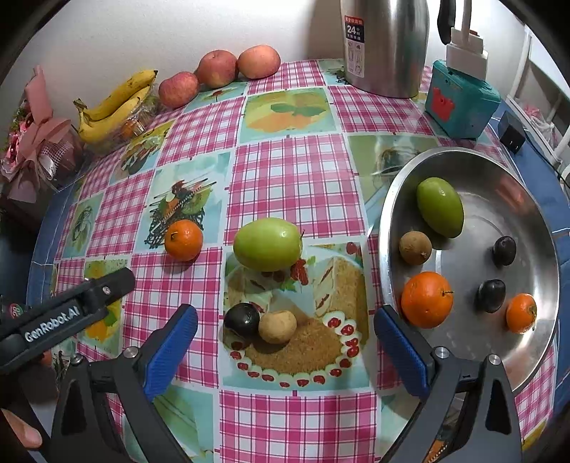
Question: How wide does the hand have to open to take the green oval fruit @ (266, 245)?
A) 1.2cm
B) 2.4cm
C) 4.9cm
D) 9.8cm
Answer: C) 4.9cm

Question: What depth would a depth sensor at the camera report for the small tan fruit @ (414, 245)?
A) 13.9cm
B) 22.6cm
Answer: A) 13.9cm

